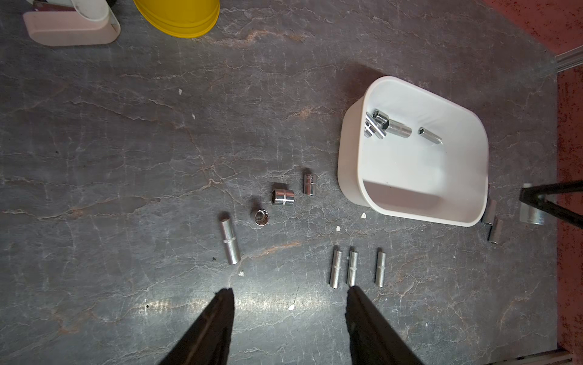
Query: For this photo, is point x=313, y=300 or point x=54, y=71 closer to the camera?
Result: Point x=54, y=71
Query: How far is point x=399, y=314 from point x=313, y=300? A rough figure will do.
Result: 16 cm
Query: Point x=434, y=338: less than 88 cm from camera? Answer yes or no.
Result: Yes
